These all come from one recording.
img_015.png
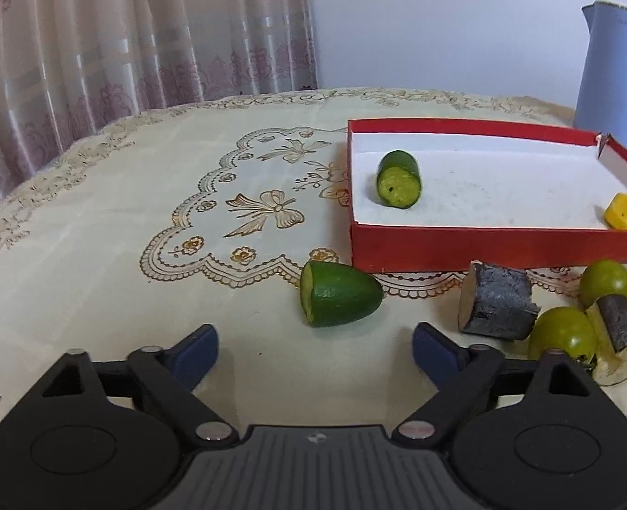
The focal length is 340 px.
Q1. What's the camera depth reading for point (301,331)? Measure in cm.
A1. Approximately 17.2 centimeters

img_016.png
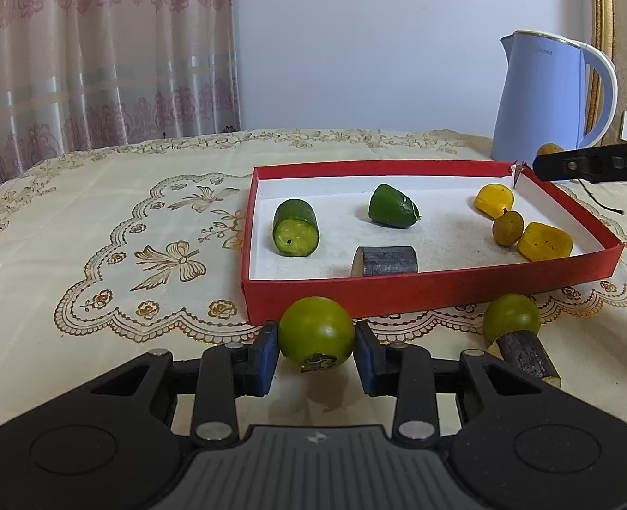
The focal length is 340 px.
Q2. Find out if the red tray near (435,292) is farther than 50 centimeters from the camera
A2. Nope

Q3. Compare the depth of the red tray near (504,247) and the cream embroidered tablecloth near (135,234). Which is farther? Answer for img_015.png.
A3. The cream embroidered tablecloth

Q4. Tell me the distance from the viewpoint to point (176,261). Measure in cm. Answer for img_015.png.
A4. Approximately 22.8 centimeters

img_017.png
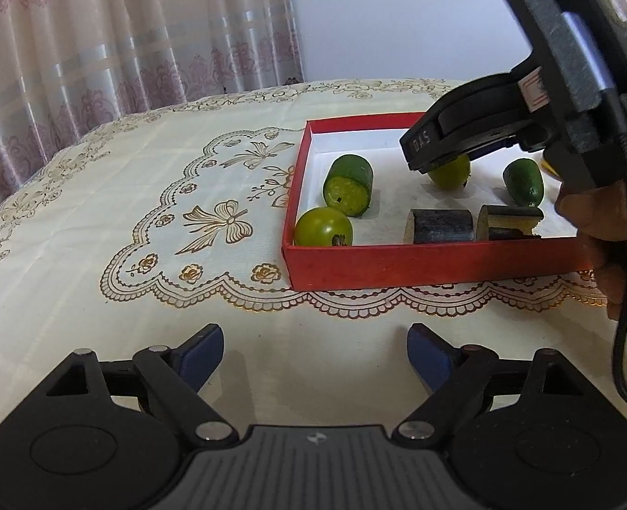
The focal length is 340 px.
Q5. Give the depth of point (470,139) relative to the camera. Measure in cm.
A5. Approximately 12.6 centimeters

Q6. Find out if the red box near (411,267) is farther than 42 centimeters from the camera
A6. Nope

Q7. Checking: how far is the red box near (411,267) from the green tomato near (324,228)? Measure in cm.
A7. Approximately 5.2 centimeters

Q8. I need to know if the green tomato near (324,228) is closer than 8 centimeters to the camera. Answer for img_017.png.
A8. Nope

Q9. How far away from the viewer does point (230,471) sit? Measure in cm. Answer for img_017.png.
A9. Approximately 5.0 centimeters

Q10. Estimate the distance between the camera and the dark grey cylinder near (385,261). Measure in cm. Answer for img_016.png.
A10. Approximately 19.7 centimeters

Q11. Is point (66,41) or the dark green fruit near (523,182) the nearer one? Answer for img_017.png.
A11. The dark green fruit near (523,182)

